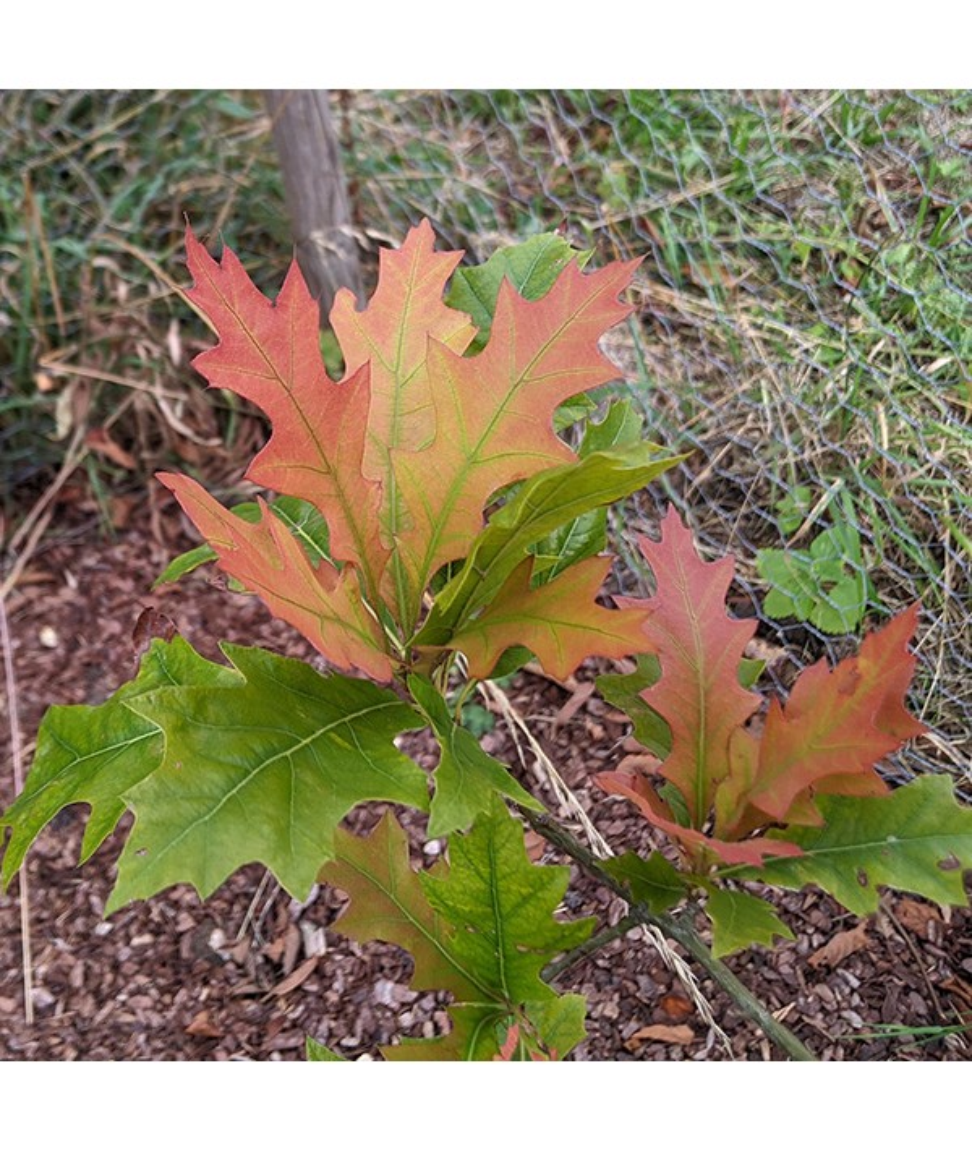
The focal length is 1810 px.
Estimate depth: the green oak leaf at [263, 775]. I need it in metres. 0.571 meters
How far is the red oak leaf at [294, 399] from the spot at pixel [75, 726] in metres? 0.144 meters
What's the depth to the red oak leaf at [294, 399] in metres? 0.599 meters
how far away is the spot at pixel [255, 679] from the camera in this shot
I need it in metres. 0.593 meters
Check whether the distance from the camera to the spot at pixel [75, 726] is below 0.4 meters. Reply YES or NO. NO
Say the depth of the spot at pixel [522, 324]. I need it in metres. 0.599 meters
